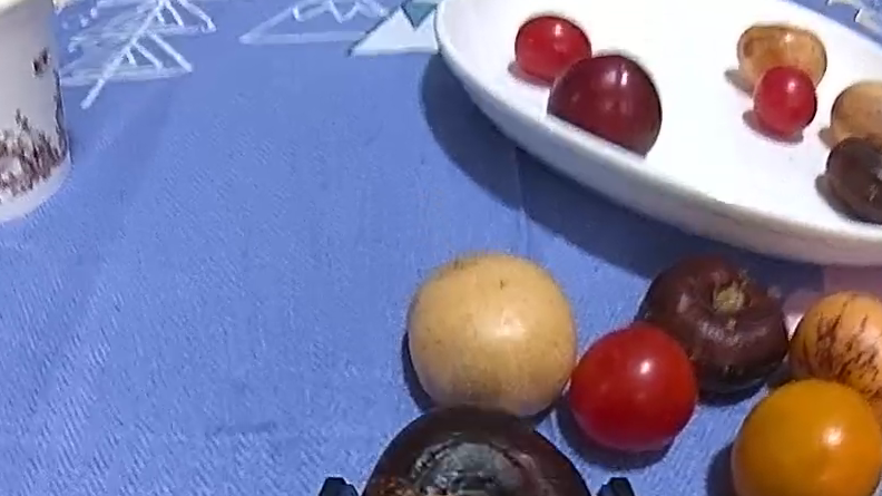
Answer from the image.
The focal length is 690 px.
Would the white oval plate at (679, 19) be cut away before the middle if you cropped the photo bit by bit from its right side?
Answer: Yes.
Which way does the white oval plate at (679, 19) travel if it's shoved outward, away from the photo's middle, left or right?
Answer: Right.
